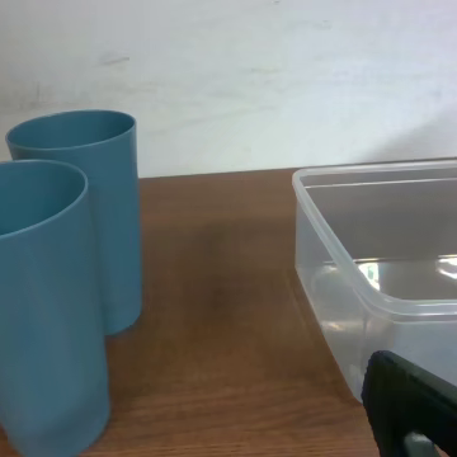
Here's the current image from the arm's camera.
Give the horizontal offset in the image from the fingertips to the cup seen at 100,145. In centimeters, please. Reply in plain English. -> Approximately 4.6 cm left.
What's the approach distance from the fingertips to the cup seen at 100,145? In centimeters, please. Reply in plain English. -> I'd say 19.5 cm.
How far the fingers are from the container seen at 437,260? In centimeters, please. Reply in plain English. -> I estimate 40.6 cm.
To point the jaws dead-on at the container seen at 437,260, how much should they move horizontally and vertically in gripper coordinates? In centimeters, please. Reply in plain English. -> It's 26.3 cm right and 13.4 cm down.
